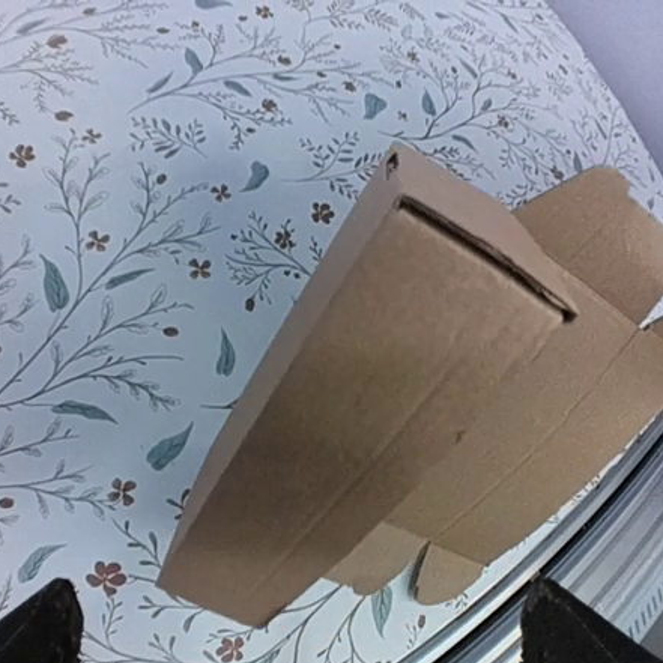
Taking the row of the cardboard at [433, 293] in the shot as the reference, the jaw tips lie below it.
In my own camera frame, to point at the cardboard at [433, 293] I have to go up.
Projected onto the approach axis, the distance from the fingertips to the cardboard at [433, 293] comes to 1.5 inches.
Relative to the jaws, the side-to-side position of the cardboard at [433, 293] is 1.1 inches to the right.
